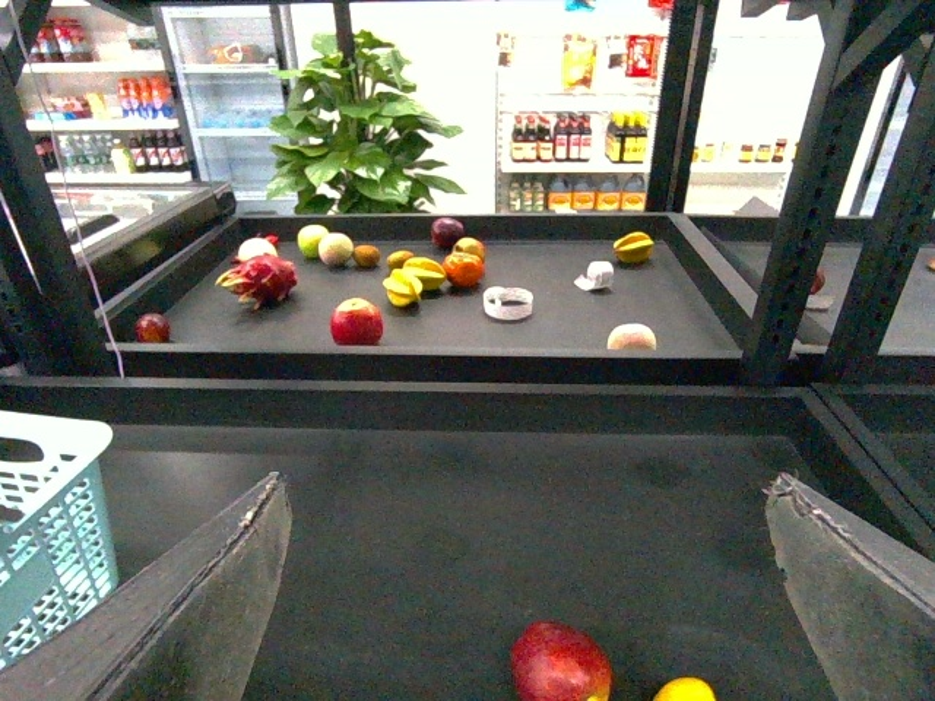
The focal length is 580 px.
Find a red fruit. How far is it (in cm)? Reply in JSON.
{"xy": [560, 665], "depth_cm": 47.4}
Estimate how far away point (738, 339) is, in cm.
100.9
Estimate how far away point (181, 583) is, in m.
0.07
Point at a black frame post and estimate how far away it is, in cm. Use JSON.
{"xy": [674, 161], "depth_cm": 173.4}
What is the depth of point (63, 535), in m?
0.51
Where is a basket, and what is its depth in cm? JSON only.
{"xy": [56, 551], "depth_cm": 50.5}
